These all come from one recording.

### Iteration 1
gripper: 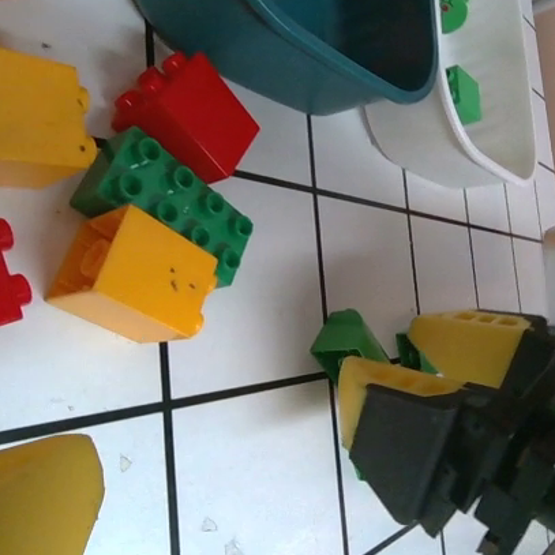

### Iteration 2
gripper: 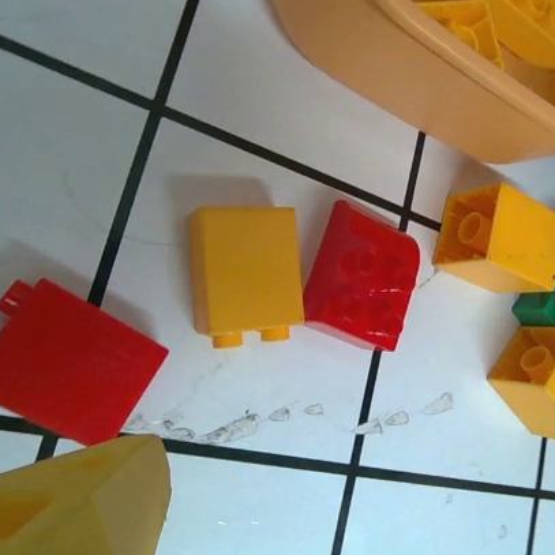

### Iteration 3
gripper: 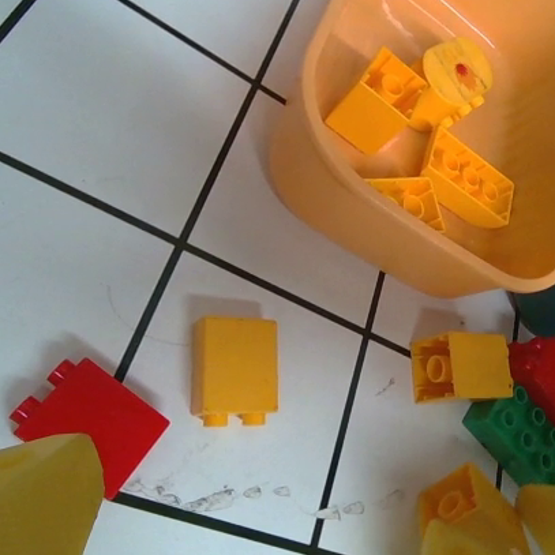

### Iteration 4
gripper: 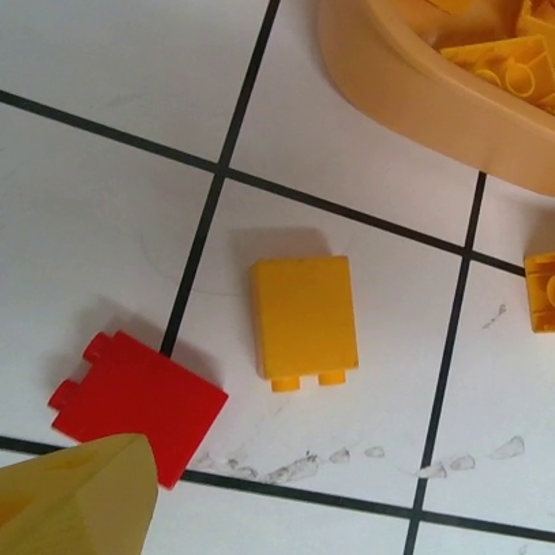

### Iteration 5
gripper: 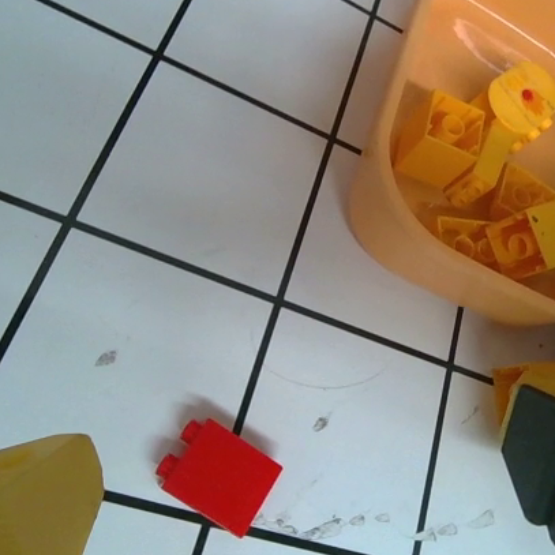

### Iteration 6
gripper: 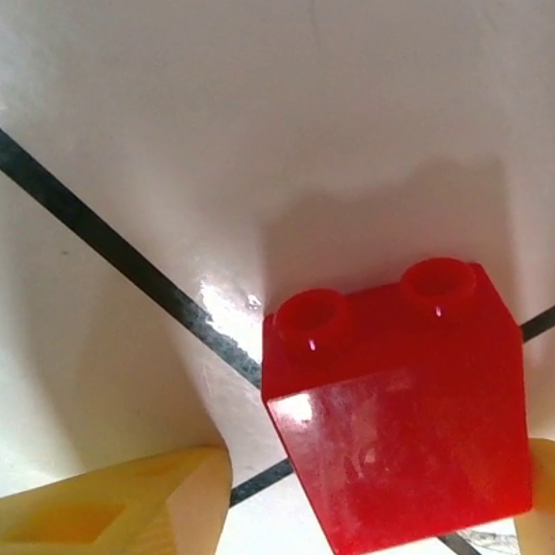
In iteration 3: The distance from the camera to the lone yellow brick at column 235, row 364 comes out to 0.214 m.
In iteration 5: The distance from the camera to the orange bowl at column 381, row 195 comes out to 0.240 m.
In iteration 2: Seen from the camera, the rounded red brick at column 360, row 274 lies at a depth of 0.182 m.
